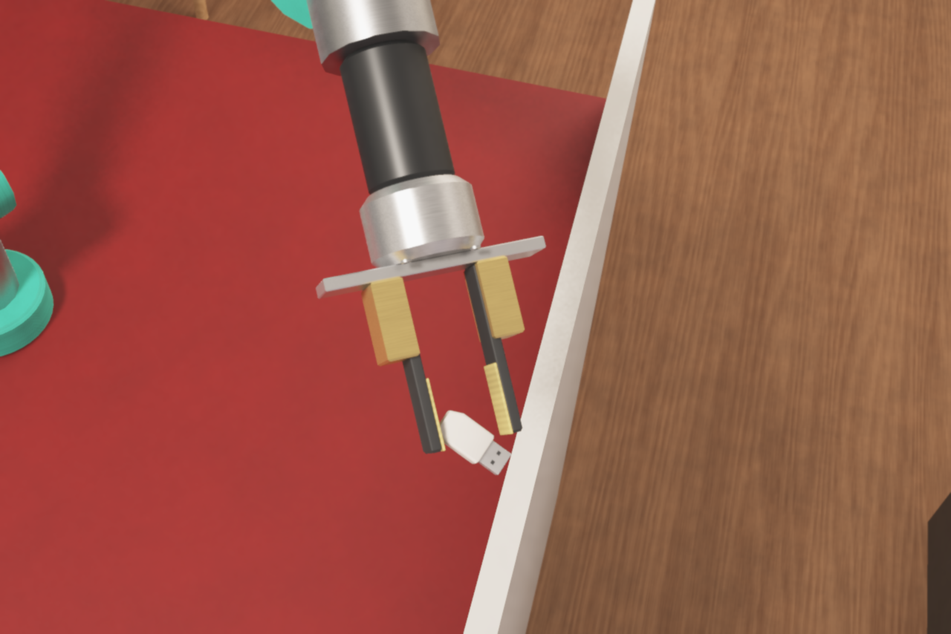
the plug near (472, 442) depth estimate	0.531 m
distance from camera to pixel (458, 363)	0.990 m
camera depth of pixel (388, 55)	0.527 m
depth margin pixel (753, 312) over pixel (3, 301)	1.223 m
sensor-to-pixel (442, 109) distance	1.187 m
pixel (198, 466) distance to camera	0.919 m
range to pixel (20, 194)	1.091 m
